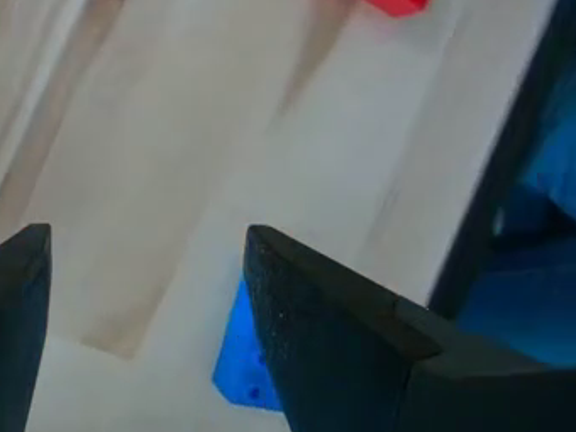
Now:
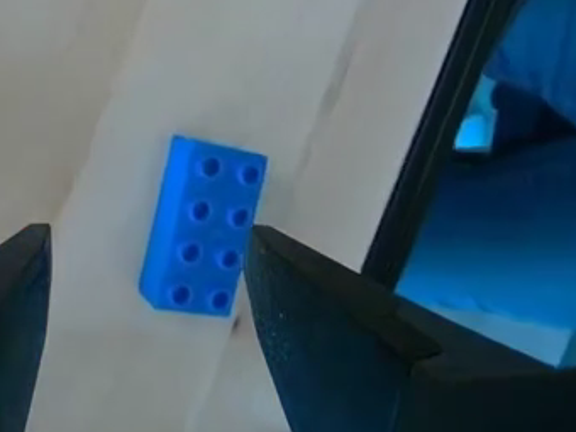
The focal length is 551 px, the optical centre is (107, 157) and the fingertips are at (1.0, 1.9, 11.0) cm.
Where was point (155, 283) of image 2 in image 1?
[232, 381]
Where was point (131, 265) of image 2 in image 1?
[208, 359]
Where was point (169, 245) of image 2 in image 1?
[245, 349]
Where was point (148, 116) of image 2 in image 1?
[229, 229]
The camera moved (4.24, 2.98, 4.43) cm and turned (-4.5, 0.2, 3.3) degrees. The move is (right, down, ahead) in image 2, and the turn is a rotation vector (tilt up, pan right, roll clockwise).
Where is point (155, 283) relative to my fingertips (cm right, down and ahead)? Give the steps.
Match in image 1: (232, 381)
Lens distortion: small
Corrected for the turn = (232, 381) rotated by (4.5, -0.2, -3.3) degrees = (238, 325)
Shift in x = 238 - 155 = 83 px
Pixels from centre = 238 - 107 = 131 px
Depth = (focal length * move right - pixels from centre * move ahead) / shift = (551 * 4.24 - 131 * 4.43) / 83 = (2336.24 - 580.33) / 83 = 1755.91 / 83 = 21.2 cm
Right of the camera = (x - centre x) * depth / focal length = (155 - 107) * 21.2 / 551 = 1.8 cm
Down from the camera = (y - centre y) * depth / focal length = (283 - 157) * 21.2 / 551 = 4.8 cm
From the fingertips = (right, down, depth) - fingertips = (1.8, 4.8, 21.2) - (1.0, 1.9, 11.0) = (0.8, 2.9, 10.2) cm
Between the fingers? no
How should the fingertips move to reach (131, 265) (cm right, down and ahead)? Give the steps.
Match in image 1: (208, 359)
Lens distortion: small
Corrected for the turn = (208, 359) rotated by (4.5, -0.2, -3.3) degrees = (213, 305)
Shift in x = 213 - 131 = 82 px
Pixels from centre = 213 - 107 = 106 px
Depth = (focal length * move right - pixels from centre * move ahead) / shift = (551 * 4.24 - 106 * 4.43) / 82 = (2336.24 - 469.58) / 82 = 1866.66 / 82 = 22.8 cm
Right of the camera = (x - centre x) * depth / focal length = (131 - 107) * 22.8 / 551 = 1.0 cm
Down from the camera = (y - centre y) * depth / focal length = (265 - 157) * 22.8 / 551 = 4.5 cm
From the fingertips = (right, down, depth) - fingertips = (1.0, 4.5, 22.8) - (1.0, 1.9, 11.0) = (0.0, 2.6, 11.8) cm
Between the fingers? no
